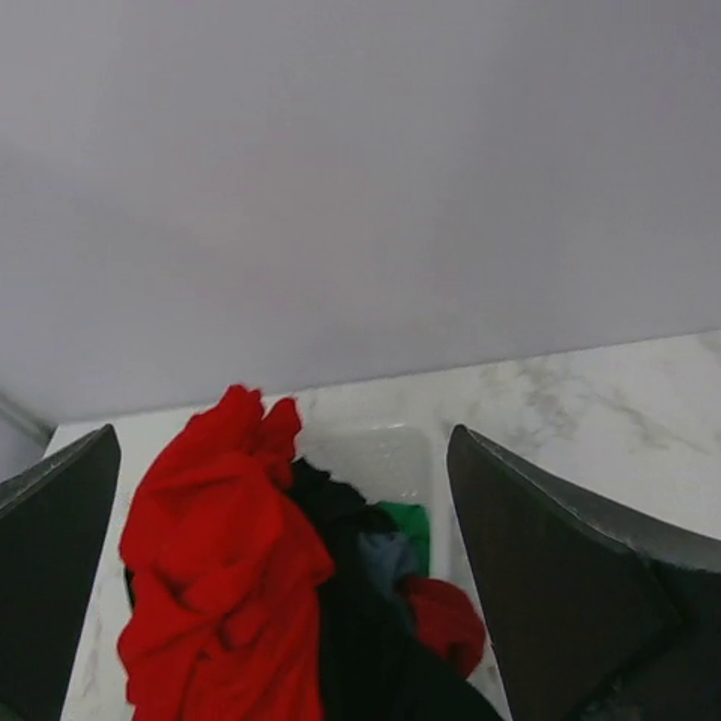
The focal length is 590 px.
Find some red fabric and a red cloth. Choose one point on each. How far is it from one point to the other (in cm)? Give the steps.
Red fabric: pixel (449, 627), depth ≈ 38.2 cm
Red cloth: pixel (226, 559), depth ≈ 35.5 cm
Gap across the image ≈ 15.3 cm
Depth gap = 38.2 − 35.5 = 2.7 cm
Distance = √(gap across the image² + depth gap²) = √(15.3² + 2.7²) = 15.5 cm
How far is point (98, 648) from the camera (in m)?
0.656
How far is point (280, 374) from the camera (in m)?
0.747
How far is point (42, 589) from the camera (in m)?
0.104
